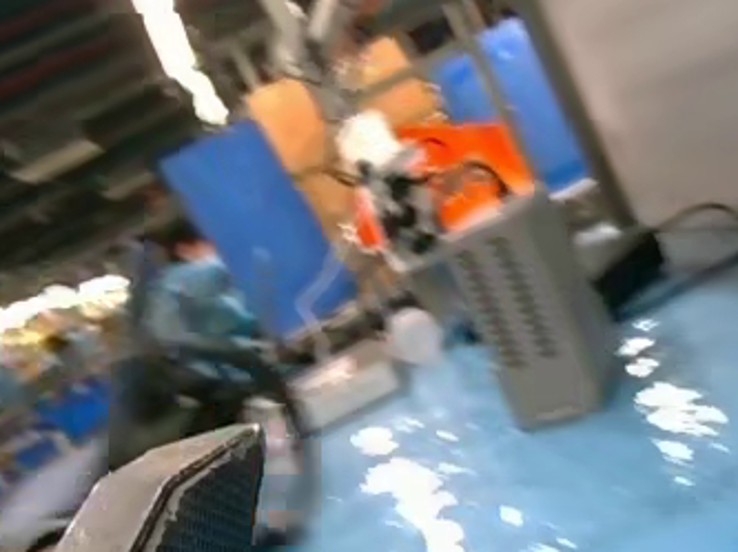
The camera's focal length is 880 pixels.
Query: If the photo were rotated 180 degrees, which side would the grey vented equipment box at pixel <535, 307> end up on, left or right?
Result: left
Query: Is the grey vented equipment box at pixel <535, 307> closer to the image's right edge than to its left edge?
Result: yes
